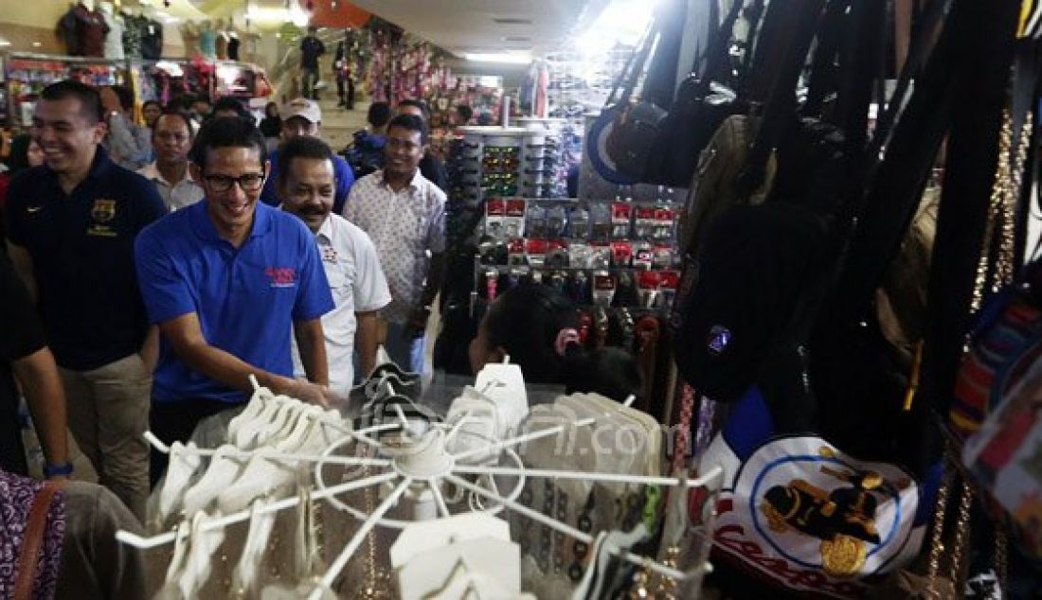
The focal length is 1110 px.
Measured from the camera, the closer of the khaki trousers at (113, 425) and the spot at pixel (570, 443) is the spot at pixel (570, 443).
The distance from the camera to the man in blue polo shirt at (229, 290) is 7 feet.
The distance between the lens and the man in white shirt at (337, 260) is 8 feet.
